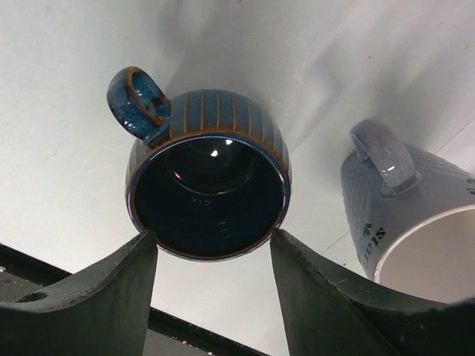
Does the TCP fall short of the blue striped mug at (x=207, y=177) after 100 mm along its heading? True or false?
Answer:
false
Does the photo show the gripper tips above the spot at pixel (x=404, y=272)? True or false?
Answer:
true
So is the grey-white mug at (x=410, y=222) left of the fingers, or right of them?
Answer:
right
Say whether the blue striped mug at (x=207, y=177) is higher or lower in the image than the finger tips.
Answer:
higher
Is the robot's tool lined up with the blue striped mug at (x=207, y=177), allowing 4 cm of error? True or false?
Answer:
true
